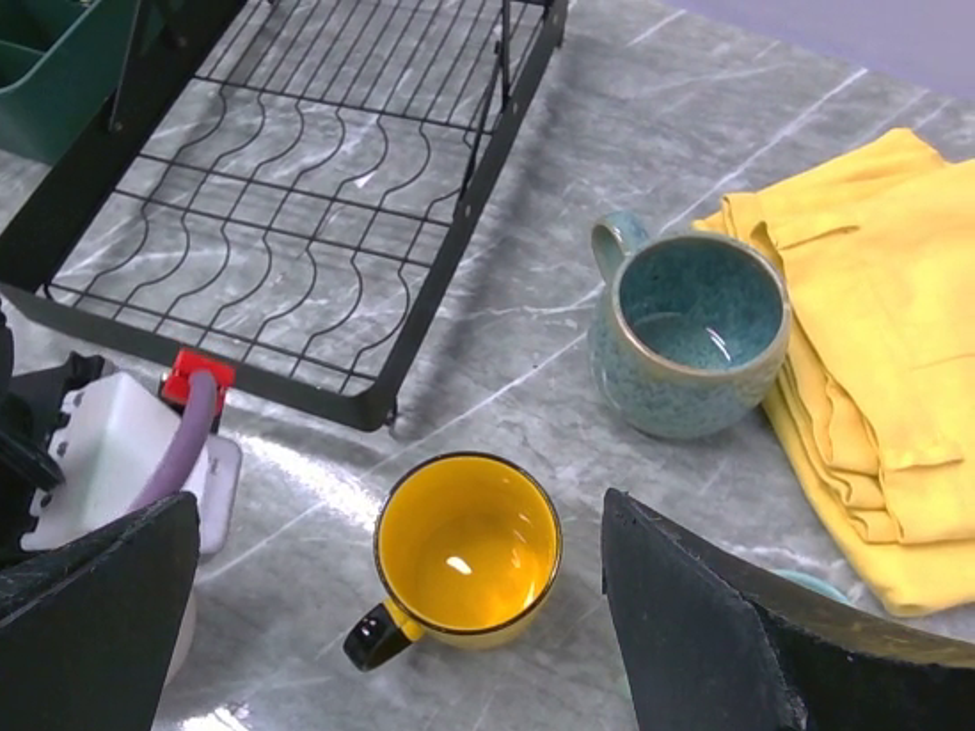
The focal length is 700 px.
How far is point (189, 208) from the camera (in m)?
0.546
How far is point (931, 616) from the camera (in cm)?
36.5
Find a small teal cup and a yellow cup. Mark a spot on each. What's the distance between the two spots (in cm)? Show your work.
Small teal cup: at (688, 337), depth: about 43.6 cm
Yellow cup: at (467, 531), depth: about 40.3 cm
Offset across the image: about 18.2 cm
Depth offset = 43.6 - 40.3 = 3.3 cm
Straight-line distance = sqrt(offset across the image^2 + depth offset^2) = sqrt(18.2^2 + 3.3^2) = 18.5 cm
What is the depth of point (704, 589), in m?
0.096
